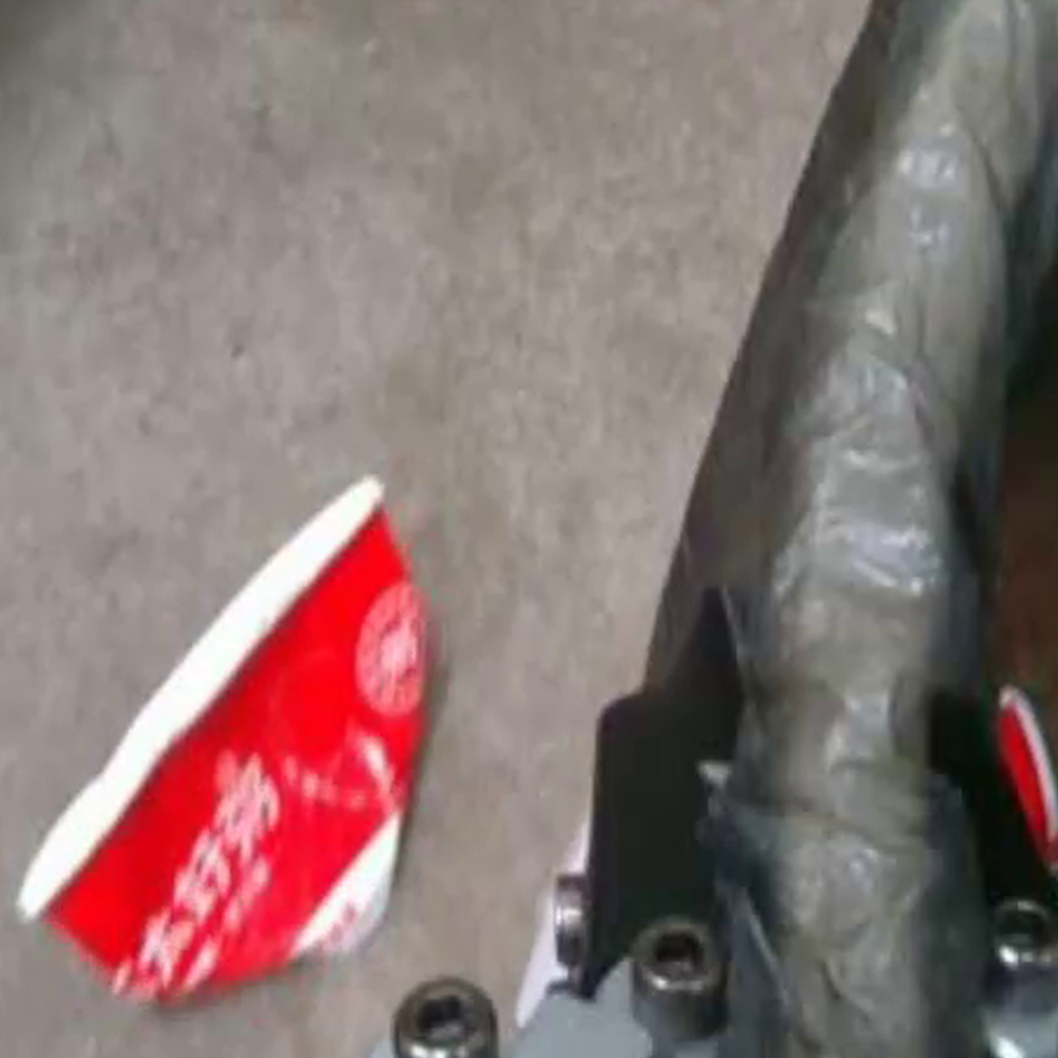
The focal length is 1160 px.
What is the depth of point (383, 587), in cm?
44.5
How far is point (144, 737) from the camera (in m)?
0.396
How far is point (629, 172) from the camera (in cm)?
67.2
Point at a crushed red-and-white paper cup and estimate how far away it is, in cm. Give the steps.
Location: (228, 848)
Opposite edges: (171, 676), (394, 854)
Size in the image = √((394 − 171)² + (854 − 676)²) = 285 px
Actual size ≈ 10.0 cm
Depth = focal length × actual size / size in the image = 1160 × 10.0 / 285 = 40.7 cm
